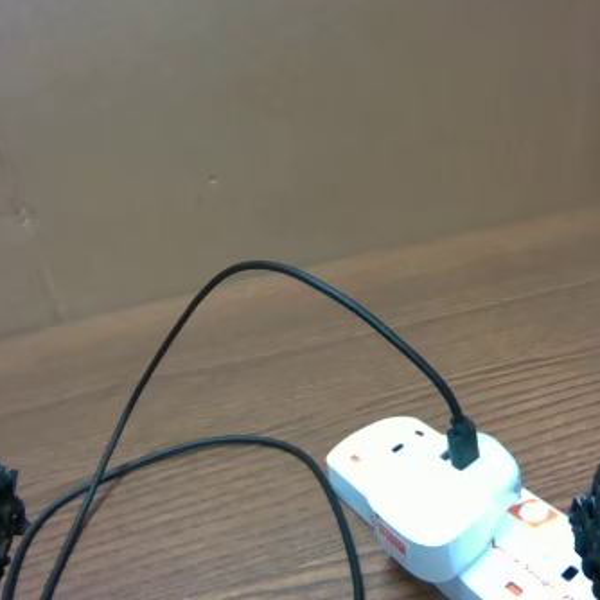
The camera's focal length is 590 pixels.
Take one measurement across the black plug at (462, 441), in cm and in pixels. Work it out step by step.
Real size ≈ 2.2 cm
Edges: (460, 421), (465, 466)
Size in the image = √((465 - 460)² + (466 - 421)²) = 45 px
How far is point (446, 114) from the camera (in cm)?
61.6
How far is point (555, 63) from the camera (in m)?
0.614
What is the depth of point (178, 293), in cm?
64.1
